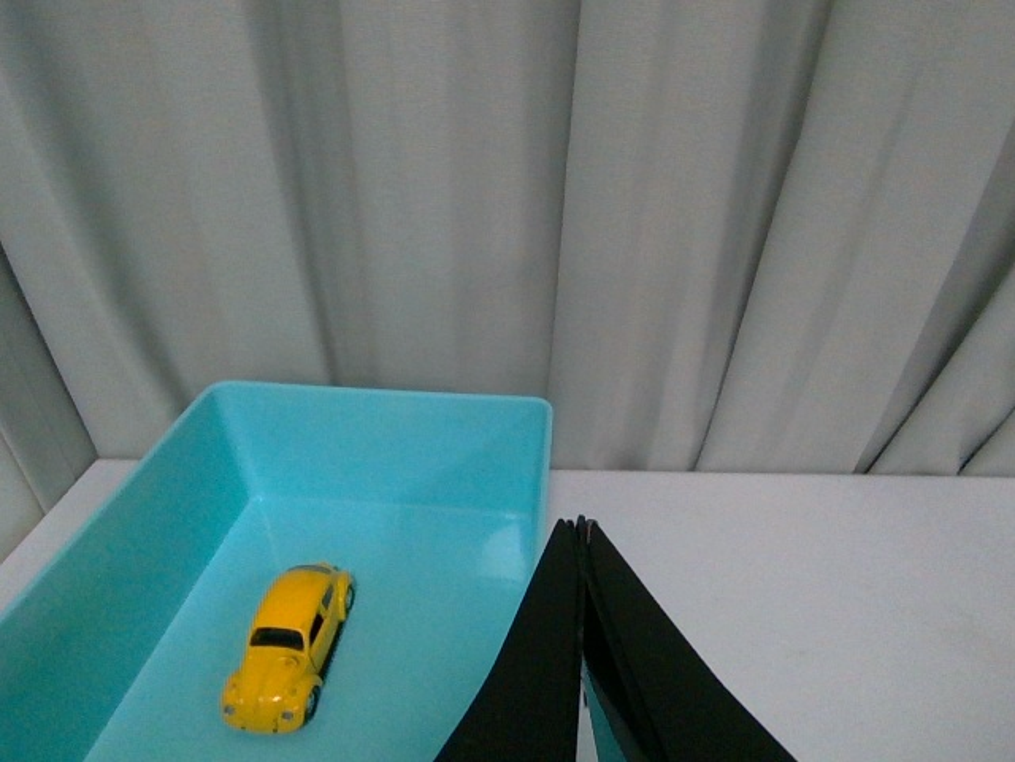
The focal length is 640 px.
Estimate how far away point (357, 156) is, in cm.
37.3
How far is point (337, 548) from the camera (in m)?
0.45
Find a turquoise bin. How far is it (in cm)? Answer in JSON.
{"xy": [233, 524], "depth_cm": 46.7}
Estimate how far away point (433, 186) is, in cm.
38.2
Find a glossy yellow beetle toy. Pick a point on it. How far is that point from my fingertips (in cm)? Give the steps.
Where the fingertips would meet: at (562, 523), depth: about 10.2 cm
Glossy yellow beetle toy: at (273, 694), depth: about 32.4 cm
Forward = object depth - fingertip depth = 32.4 - 10.2 = 22.2 cm
Right of the fingertips: about -12.9 cm
Down from the fingertips: about 13.6 cm
Total distance = sqrt(forward^2 + right^2 + down^2) = sqrt(22.2^2 + (-12.9)^2 + 13.6^2) = 29.1 cm
